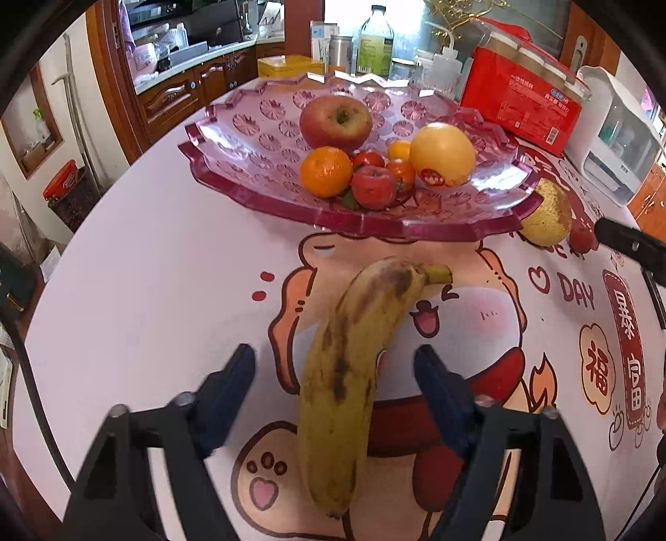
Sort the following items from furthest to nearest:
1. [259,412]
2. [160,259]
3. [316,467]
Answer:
[160,259] > [259,412] > [316,467]

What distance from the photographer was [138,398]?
11.1 centimetres

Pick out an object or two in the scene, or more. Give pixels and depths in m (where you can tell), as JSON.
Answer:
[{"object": "yellow pear", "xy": [442, 155], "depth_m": 0.157}, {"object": "pink glass bowl", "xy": [258, 125]}, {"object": "apple", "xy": [335, 121], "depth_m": 0.184}, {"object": "spotted banana", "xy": [354, 366], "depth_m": 0.099}]

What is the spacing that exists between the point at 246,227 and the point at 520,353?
217mm

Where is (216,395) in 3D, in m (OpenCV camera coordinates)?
(-0.039, 0.038, 0.074)

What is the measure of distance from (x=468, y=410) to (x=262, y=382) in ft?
0.33

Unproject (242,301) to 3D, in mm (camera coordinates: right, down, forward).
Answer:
(-54, 12, 149)

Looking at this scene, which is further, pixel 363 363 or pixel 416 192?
pixel 416 192

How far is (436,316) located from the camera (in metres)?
0.15

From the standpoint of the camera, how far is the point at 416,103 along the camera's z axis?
0.23 metres

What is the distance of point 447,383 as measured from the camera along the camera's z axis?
81mm

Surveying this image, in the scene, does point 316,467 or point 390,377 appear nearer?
point 316,467

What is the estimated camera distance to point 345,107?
0.18 meters

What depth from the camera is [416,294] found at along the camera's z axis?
0.13 m

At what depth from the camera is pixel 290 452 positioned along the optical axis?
0.11 meters

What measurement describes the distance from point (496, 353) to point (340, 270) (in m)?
0.12

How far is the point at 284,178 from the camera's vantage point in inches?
7.53

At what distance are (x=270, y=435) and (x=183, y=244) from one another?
14.7cm
